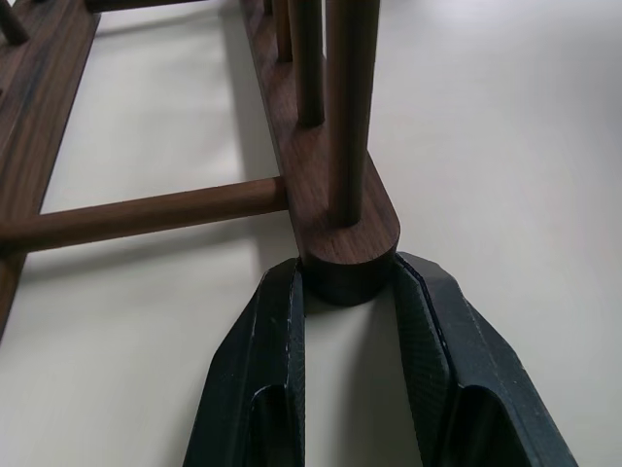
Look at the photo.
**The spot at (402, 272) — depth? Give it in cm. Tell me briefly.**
Measured from the camera, the spot at (402, 272) is 8.8 centimetres away.

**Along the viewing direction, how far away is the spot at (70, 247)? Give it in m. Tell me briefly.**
The spot at (70, 247) lies at roughly 0.112 metres from the camera.

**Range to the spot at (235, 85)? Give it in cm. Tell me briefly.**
Seen from the camera, the spot at (235, 85) lies at a depth of 15.8 centimetres.

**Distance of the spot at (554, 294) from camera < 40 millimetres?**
Nope.

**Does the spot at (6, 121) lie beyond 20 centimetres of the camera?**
Nope.

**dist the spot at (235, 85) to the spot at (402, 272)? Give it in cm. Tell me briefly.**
Between the spot at (235, 85) and the spot at (402, 272), the distance is 11.2 centimetres.

